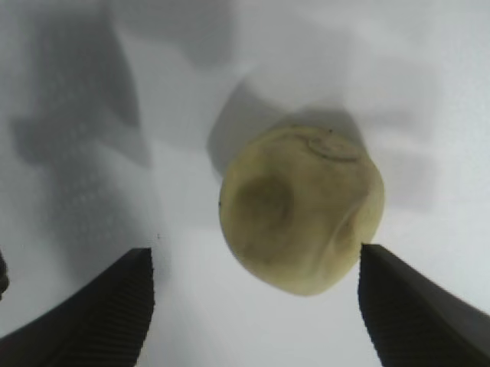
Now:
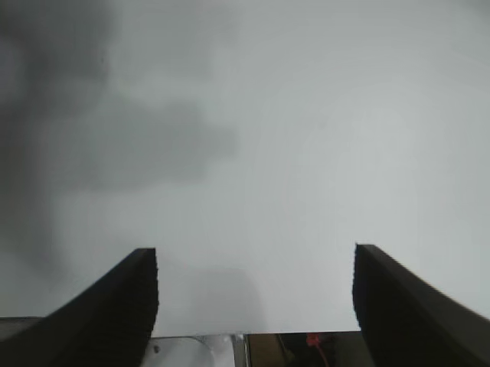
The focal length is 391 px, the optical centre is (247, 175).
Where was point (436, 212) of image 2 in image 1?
out of view
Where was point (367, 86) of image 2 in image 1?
out of view
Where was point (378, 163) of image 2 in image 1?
out of view
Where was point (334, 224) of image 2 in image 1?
out of view
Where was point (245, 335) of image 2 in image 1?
out of view
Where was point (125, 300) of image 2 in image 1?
on the gripper
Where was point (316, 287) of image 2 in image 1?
out of view
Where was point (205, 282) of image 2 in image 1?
out of view
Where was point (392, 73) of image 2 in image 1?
out of view
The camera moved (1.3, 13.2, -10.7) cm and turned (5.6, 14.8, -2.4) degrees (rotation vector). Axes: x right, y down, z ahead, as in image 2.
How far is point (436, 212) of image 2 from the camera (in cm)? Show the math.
Match in image 1: out of view, so can't triangulate
Estimated depth ≈ 30.5 cm
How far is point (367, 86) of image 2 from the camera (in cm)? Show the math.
Match in image 1: out of view, so can't triangulate
Estimated depth ≈ 28.5 cm
